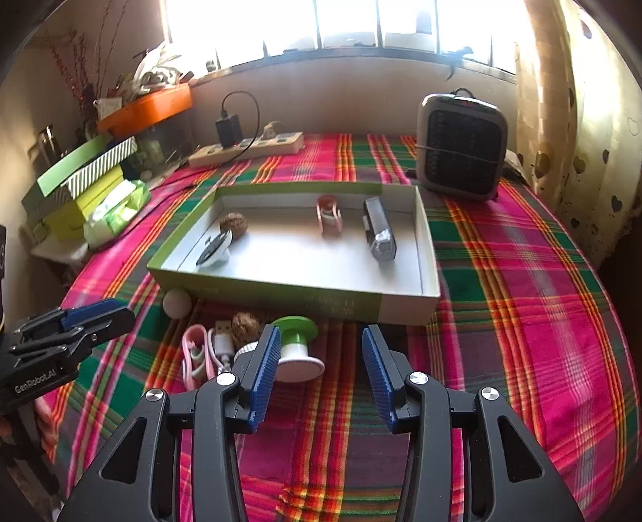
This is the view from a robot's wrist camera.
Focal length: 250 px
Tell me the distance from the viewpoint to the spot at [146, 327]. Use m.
The spot at [146, 327] sits about 0.186 metres away.

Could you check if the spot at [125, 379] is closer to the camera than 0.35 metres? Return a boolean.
True

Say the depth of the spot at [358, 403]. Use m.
Close to 0.134 metres.

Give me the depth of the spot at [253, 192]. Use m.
Around 0.281 metres.

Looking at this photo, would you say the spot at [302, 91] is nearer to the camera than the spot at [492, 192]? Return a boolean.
False

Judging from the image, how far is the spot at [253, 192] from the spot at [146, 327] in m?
Straight line: 0.193 metres.

